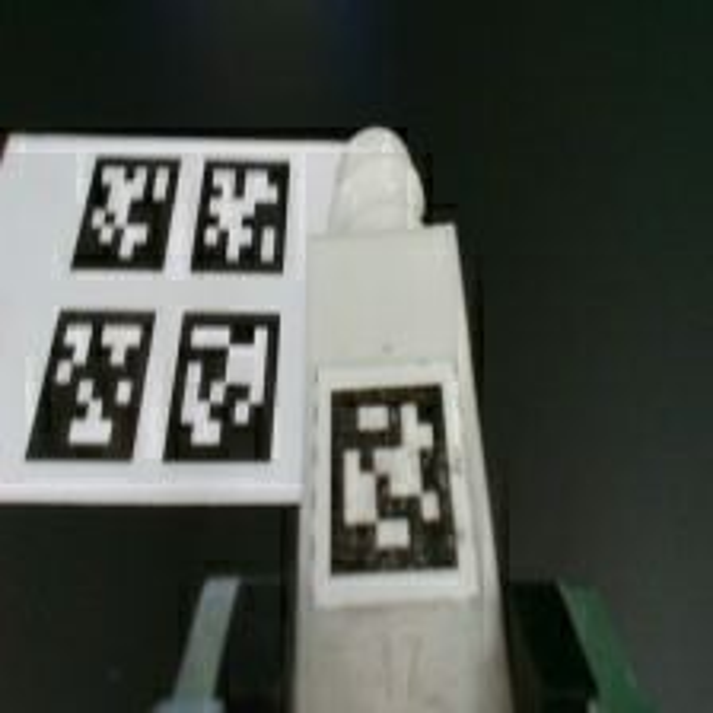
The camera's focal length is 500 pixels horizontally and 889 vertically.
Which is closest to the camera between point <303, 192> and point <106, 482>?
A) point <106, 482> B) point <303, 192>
A)
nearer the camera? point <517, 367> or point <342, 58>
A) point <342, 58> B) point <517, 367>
B)
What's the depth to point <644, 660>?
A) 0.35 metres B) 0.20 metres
B)
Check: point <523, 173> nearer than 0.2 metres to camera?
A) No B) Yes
A)
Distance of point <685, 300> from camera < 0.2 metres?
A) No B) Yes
A)
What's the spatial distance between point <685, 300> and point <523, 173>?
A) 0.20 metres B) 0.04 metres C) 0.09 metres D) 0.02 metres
C)
